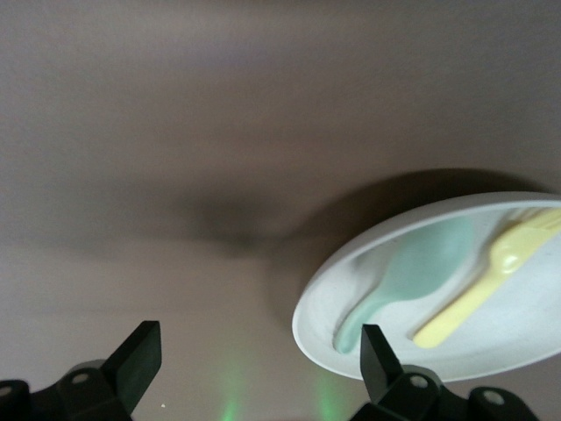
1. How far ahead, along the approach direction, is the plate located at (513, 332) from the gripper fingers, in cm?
It's 9.3 cm.
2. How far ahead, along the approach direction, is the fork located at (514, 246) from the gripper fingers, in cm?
It's 2.9 cm.
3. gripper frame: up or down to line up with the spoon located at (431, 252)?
You'd move up.
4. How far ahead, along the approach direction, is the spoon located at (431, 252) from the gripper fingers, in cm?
It's 1.6 cm.
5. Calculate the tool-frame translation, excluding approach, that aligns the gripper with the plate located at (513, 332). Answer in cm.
It's 18.8 cm to the right and 3.8 cm down.
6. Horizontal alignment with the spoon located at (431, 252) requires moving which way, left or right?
Right, judging by the image.
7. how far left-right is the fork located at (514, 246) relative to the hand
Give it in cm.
About 14.0 cm to the right.
